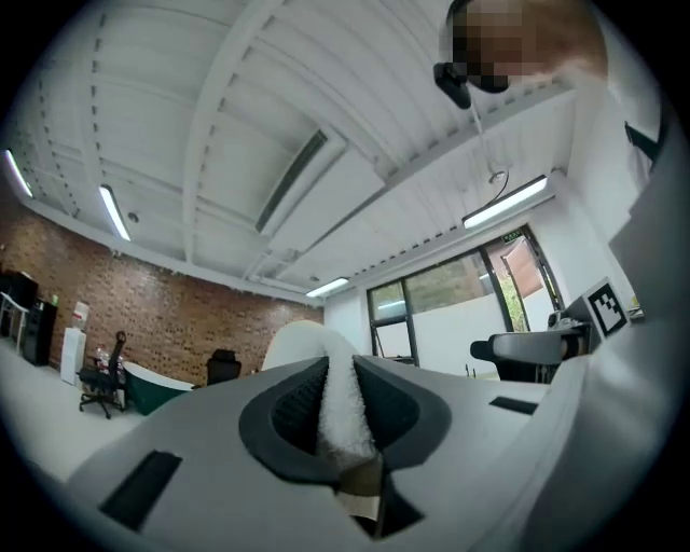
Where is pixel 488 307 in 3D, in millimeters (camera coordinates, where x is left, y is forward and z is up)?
(-2458, 2235, -568)

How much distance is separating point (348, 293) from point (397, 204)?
2.762 meters

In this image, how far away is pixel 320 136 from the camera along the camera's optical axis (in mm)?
973

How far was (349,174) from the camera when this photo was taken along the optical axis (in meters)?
1.251

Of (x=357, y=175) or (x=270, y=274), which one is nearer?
(x=357, y=175)

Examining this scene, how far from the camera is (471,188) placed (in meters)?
1.727

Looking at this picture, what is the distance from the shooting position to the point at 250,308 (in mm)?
3349

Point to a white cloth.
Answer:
(348, 414)

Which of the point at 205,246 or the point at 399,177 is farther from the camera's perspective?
the point at 205,246

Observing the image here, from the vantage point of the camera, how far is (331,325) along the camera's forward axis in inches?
172.56

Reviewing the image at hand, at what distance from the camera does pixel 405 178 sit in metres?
1.469

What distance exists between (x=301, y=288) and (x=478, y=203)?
4.076 metres

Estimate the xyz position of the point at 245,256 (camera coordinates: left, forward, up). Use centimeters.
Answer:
(191.1, 280.7, 35.8)

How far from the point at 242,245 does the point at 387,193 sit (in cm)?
243.2

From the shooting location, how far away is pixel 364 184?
53.32 inches

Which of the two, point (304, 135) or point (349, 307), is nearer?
point (304, 135)

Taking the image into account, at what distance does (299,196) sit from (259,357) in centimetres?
339.3

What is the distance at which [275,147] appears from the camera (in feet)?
4.002
